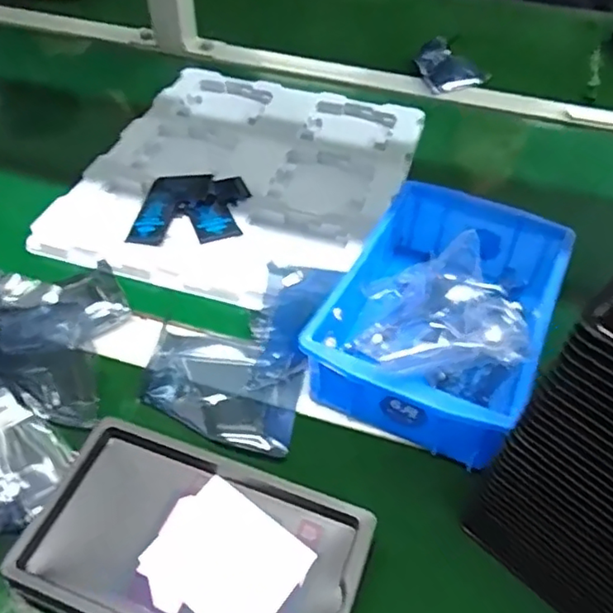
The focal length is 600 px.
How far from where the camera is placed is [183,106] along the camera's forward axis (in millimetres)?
638

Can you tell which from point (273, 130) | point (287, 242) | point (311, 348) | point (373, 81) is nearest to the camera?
point (311, 348)

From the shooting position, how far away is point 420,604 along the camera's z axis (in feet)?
1.046

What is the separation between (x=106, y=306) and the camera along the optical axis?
1.437 ft

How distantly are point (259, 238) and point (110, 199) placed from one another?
142 millimetres

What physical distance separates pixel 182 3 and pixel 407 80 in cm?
28.9

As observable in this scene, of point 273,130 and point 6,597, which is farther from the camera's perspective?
point 273,130

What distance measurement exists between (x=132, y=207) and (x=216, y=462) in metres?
0.294

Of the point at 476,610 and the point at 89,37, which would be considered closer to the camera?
the point at 476,610

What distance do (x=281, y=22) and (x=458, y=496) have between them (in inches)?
29.46

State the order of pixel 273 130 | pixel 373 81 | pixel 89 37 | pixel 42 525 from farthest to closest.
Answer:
pixel 89 37 > pixel 373 81 > pixel 273 130 > pixel 42 525

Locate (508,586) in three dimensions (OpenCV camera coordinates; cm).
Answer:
(11.1, 15.4, 32.9)

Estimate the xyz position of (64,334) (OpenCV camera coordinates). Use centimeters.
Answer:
(-17.3, 2.0, 42.9)

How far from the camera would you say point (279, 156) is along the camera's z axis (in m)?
0.584

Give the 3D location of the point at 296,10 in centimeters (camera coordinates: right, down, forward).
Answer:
(-1.4, -44.0, 88.7)

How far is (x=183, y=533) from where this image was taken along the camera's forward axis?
0.308 m

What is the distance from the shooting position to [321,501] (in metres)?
0.308

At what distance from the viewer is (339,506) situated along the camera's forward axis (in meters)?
0.305

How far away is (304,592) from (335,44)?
769mm

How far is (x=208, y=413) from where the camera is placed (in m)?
0.392

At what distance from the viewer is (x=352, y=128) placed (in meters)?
0.638

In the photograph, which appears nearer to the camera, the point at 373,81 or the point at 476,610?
the point at 476,610

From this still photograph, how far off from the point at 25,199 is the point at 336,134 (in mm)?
344
